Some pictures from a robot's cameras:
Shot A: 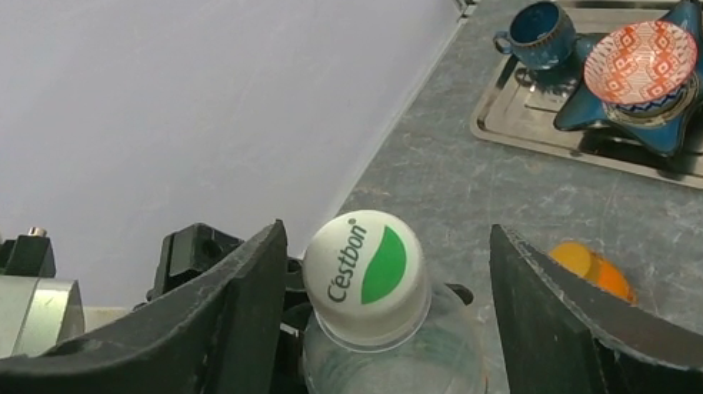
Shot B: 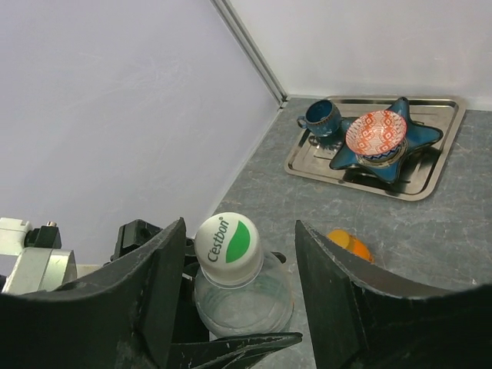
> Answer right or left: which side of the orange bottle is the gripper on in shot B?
left
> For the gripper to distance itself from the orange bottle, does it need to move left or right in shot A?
left
